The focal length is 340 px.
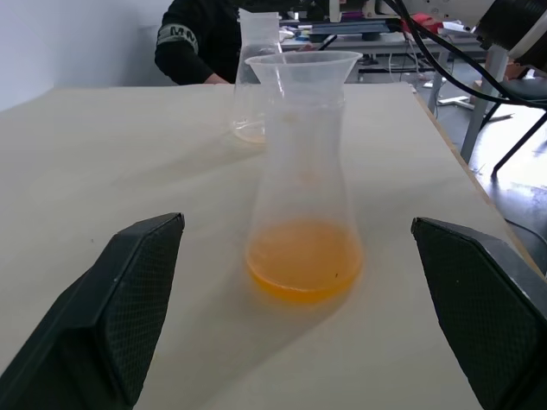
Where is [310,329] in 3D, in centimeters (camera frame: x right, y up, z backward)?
(2.3, -7.9, -21.6)

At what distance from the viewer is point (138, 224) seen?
8.4cm

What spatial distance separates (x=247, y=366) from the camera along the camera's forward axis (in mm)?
197

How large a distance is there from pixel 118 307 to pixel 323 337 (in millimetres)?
173

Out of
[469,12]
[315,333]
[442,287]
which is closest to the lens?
[442,287]

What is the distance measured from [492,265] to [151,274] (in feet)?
0.233

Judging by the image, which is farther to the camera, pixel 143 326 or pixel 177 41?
pixel 177 41

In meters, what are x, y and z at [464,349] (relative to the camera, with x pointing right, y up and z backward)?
(0.042, -0.032, -0.074)

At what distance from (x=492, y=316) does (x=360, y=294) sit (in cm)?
17.5

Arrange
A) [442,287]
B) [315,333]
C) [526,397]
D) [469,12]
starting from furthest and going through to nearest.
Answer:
[469,12] > [315,333] > [442,287] > [526,397]

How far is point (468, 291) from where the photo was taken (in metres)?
0.074

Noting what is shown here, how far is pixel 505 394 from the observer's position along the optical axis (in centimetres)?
6.3

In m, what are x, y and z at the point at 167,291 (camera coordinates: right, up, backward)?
(-0.027, -0.022, -0.086)

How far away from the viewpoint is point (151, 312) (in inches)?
2.93

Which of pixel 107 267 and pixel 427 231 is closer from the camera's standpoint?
pixel 107 267

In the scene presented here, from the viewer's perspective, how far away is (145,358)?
0.072 metres

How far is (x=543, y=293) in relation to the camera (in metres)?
0.061

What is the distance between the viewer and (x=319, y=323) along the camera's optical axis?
220 mm

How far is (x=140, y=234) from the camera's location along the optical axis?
0.076 metres

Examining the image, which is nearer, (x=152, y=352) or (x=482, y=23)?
(x=152, y=352)

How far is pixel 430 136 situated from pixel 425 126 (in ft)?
0.129

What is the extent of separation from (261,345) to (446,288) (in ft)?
0.491

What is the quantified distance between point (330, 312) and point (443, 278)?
15.1 centimetres
